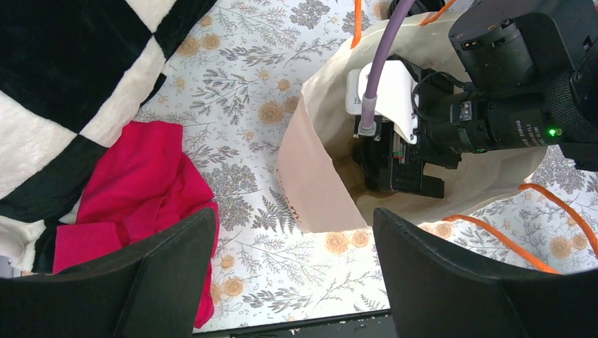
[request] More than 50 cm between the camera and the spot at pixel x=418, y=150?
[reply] No.
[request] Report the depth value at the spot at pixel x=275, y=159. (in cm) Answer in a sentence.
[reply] From where the picture was taken, the spot at pixel x=275, y=159 is about 50.2 cm away.
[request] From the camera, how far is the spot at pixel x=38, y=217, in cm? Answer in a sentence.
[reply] The distance from the camera to the spot at pixel x=38, y=217 is 40.3 cm.
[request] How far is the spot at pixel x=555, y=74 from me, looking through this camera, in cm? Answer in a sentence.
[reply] The camera sees the spot at pixel x=555, y=74 at a depth of 19.0 cm.
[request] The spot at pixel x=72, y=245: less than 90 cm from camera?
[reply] Yes.
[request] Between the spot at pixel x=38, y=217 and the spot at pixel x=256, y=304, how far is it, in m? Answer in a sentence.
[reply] The real-world distance between the spot at pixel x=256, y=304 and the spot at pixel x=38, y=217 is approximately 0.324 m.
